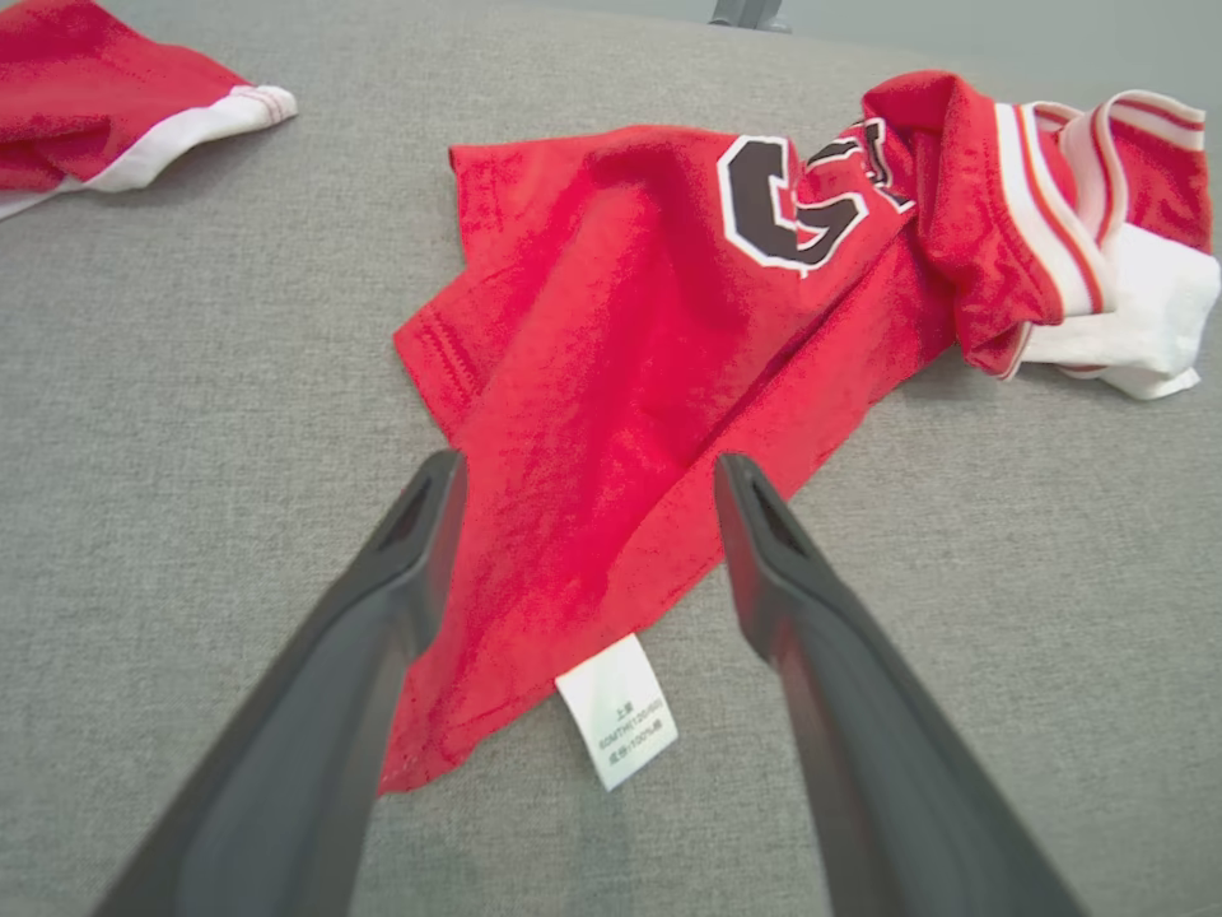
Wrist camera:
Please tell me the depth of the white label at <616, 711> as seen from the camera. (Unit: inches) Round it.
7
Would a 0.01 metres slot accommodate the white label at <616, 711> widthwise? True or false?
false
